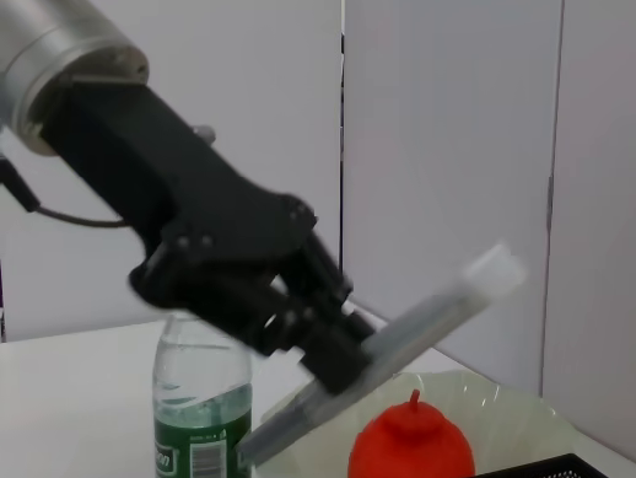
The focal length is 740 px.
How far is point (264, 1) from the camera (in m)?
0.884
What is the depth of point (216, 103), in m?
0.878
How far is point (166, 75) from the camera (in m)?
0.843
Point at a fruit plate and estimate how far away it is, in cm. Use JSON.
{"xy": [511, 429], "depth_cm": 55.1}
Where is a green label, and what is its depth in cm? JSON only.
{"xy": [194, 457], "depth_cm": 44.4}
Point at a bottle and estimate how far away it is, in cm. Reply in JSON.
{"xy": [203, 368], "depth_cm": 44.6}
